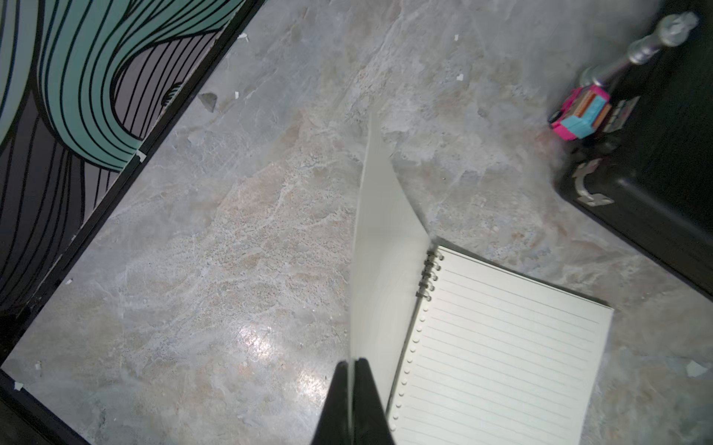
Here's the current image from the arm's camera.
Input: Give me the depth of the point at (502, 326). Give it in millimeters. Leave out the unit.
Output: 243
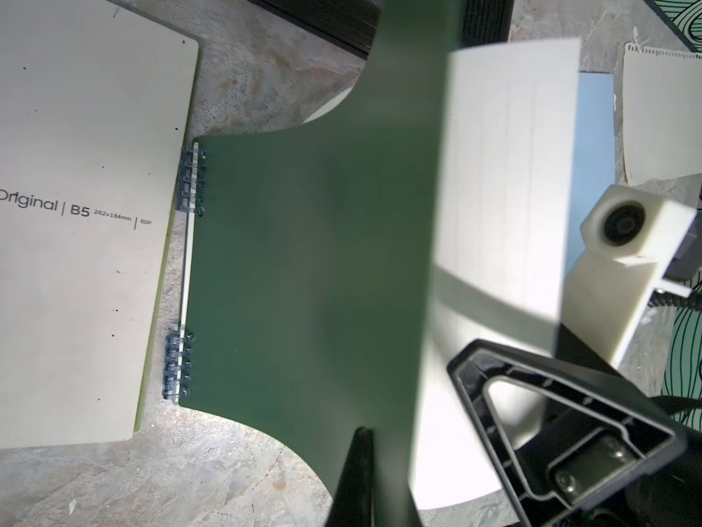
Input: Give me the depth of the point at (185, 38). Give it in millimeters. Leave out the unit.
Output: 216
